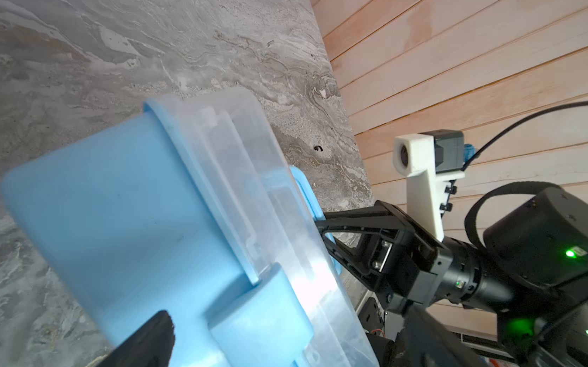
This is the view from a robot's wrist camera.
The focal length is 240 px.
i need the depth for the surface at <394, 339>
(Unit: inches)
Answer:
Roughly 15.3 inches from the viewpoint.
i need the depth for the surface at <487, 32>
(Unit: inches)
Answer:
Roughly 17.1 inches from the viewpoint.
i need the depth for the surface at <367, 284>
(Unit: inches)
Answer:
Roughly 8.7 inches from the viewpoint.
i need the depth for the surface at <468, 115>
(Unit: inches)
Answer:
Roughly 19.3 inches from the viewpoint.
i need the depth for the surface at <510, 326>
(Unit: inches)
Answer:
Roughly 8.9 inches from the viewpoint.
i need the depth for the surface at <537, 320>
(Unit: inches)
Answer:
Roughly 8.4 inches from the viewpoint.
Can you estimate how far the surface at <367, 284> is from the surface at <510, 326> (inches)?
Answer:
5.5 inches or so.
